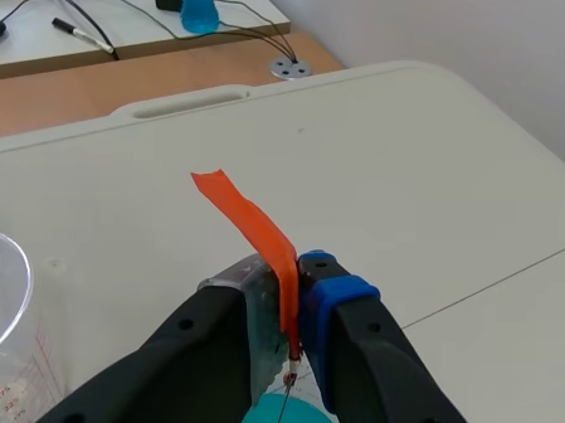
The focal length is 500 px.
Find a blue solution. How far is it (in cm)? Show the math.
Position in the image: (199, 13)
Edge pixels: (181, 6), (214, 6)
Span in pixels = 214 − 181 = 33 px
Actual span ≈ 5.7 cm
Depth = focal length × actual span ÷ span in pixels = 500 × 5.7 ÷ 33 = 86.4 cm
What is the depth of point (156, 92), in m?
0.775
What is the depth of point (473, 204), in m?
0.387
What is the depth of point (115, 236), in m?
0.321
